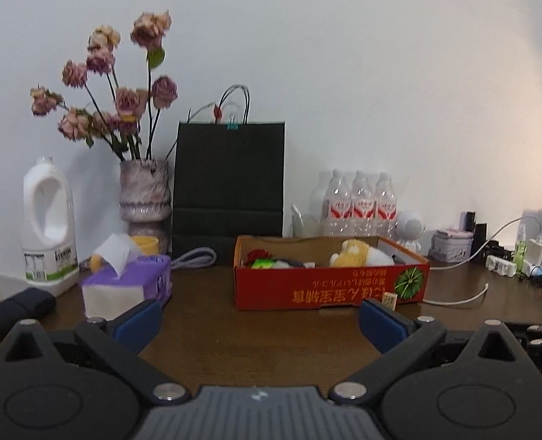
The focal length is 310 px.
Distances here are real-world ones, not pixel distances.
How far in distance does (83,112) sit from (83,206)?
34.1 centimetres

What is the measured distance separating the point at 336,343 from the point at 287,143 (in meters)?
0.55

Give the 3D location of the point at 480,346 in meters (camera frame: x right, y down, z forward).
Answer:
(0.061, 0.036, 0.070)

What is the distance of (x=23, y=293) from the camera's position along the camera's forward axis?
1.208 ft

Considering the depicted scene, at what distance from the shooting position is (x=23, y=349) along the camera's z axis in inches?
2.60

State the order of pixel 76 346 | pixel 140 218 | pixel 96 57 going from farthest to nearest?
pixel 140 218 > pixel 96 57 > pixel 76 346

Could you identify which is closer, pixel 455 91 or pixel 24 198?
pixel 24 198

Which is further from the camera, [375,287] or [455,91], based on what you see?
[455,91]

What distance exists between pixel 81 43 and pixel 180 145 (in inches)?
21.85

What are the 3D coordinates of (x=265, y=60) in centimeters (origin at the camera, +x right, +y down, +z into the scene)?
(-1.3, -43.0, 75.9)

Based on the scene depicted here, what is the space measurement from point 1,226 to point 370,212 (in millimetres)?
1242

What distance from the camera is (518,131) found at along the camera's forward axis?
0.79 metres

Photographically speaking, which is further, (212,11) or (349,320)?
(212,11)

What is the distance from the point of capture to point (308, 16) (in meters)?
0.74

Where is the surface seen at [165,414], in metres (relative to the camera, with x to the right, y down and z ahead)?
(-0.020, 0.038, 0.049)

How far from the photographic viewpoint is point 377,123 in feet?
2.58

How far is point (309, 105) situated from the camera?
77.9 centimetres

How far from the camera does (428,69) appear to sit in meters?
0.76

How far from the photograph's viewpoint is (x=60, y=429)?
0.04 m

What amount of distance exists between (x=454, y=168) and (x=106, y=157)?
1024mm

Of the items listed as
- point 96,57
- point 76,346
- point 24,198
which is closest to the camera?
point 76,346

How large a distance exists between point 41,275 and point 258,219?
1.544 feet

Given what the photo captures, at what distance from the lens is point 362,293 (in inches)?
18.83
